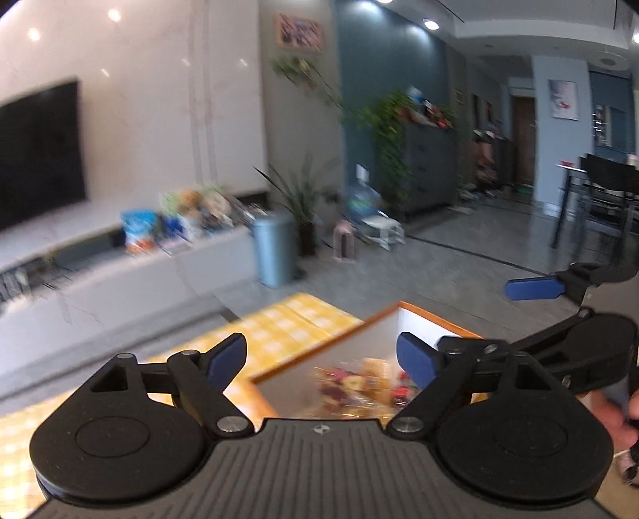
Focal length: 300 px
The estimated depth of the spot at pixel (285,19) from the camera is 1612 mm.
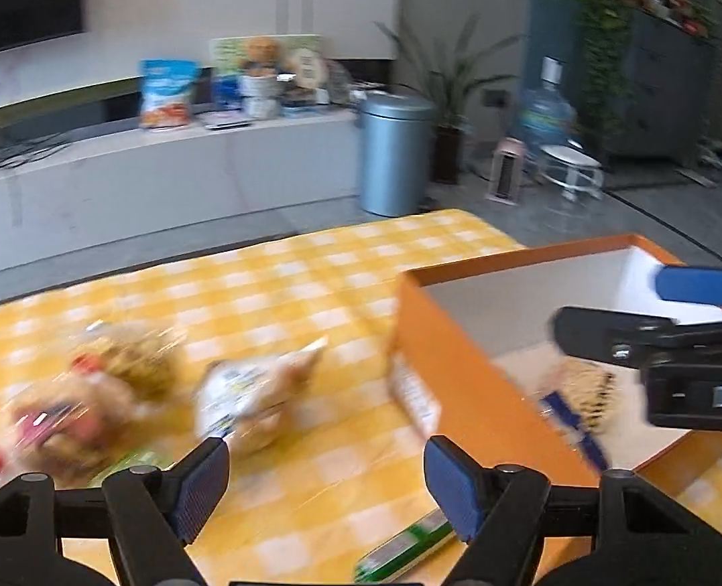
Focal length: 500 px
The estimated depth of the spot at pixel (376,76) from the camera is 1883 mm.
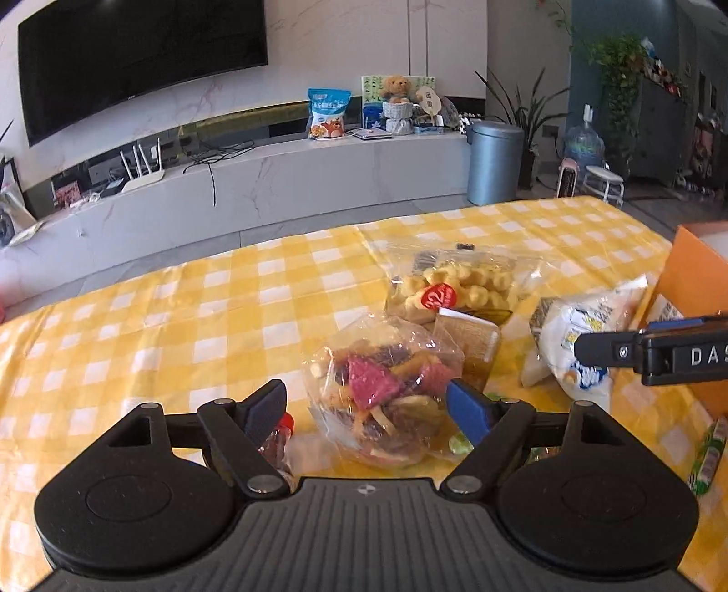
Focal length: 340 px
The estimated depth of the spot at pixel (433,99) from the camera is 1420 mm.
